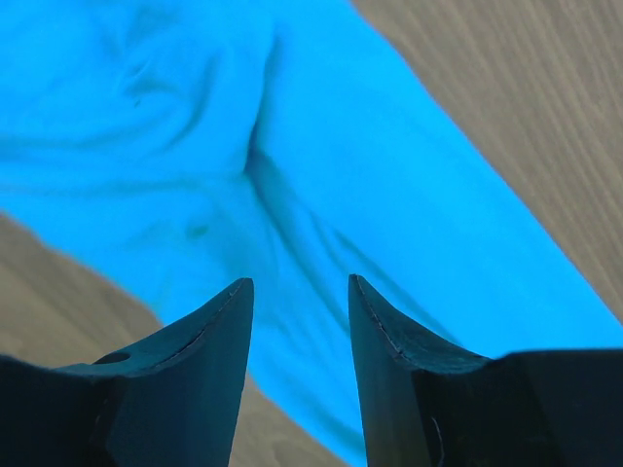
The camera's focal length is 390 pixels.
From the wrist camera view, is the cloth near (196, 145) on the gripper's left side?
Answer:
Yes.
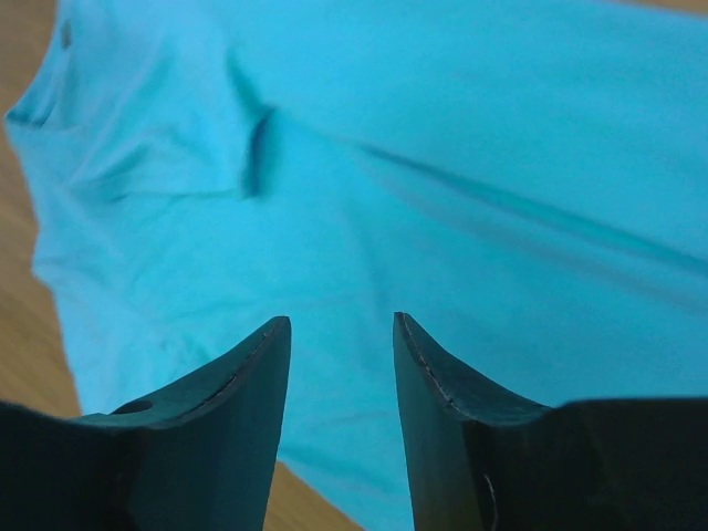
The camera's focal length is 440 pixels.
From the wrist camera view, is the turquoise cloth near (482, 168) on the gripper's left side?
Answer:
No.
